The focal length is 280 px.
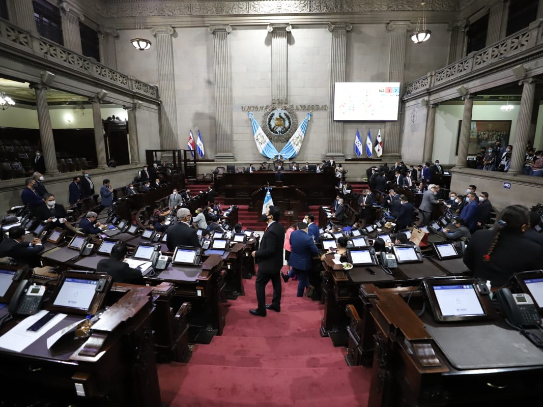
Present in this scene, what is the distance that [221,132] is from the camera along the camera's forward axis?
56.6ft

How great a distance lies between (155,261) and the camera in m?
3.89

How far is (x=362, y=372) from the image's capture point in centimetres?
296

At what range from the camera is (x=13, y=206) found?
27.6ft

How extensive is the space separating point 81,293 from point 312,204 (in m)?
11.2

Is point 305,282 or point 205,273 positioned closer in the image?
point 205,273

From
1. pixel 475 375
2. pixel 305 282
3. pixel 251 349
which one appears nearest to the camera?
pixel 475 375

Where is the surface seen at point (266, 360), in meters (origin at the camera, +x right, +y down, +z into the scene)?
(-0.06, 1.79, 3.21)

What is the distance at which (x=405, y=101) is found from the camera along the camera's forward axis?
16.3 meters

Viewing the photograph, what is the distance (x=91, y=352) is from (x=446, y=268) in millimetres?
4065

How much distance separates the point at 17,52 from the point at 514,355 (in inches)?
490

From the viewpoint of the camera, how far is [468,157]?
15856mm

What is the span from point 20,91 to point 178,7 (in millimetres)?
9349

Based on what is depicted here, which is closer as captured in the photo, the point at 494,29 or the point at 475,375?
the point at 475,375

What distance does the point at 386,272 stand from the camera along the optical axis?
3.75 m

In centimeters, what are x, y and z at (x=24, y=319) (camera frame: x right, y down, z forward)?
(-199, 93, 226)

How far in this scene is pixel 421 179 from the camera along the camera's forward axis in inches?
498

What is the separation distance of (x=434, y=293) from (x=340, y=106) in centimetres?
1609

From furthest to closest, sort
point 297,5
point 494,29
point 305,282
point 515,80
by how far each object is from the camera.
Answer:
point 297,5 > point 494,29 > point 515,80 > point 305,282

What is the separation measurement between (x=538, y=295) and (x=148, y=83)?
19.6 m

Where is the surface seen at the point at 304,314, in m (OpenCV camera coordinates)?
(0.54, 1.82, 4.63)

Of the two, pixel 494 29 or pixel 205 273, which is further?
pixel 494 29

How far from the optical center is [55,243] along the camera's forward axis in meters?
5.03
